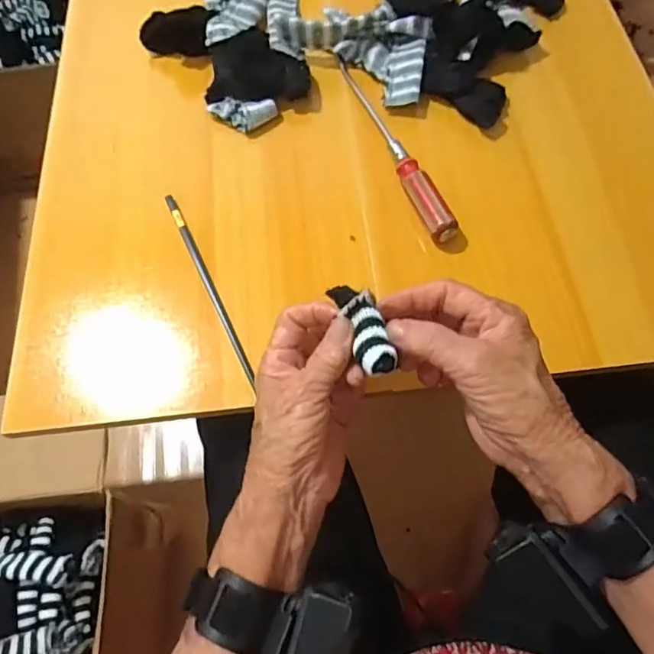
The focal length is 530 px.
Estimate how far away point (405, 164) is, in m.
0.477
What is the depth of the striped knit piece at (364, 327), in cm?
33.5
